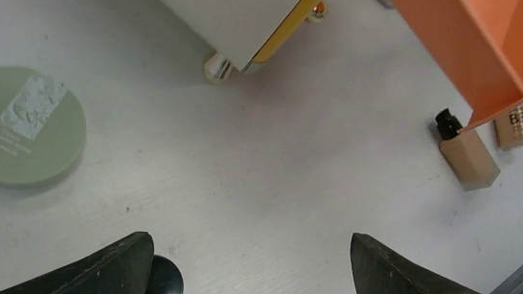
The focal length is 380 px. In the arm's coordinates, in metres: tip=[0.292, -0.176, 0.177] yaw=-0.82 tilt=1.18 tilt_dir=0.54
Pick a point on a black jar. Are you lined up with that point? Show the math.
Black jar: pixel (160, 289)
Going straight down, the gripper lands at: (174, 261)
Gap right in the image ≈ -0.009 m
Gap up in the image ≈ -0.019 m
Image right, in the arm's axes = (cos(yaw), sin(yaw)) = (cos(-0.82), sin(-0.82)) = (0.682, -0.731)
Image up, in the arm's axes = (-sin(yaw), cos(yaw)) = (0.731, 0.682)
Move = gap right × image right + gap up × image up = -0.009 × (0.682, -0.731) + (-0.019) × (0.731, 0.682) = (-0.020, -0.006) m
Goal = tip + move = (0.292, -0.176) + (-0.020, -0.006) = (0.272, -0.182) m
Distance to move = √((-0.020)² + (-0.006)²) = 0.021 m
Lined up (within 0.02 m)? 0.021 ≥ 0.02, so no
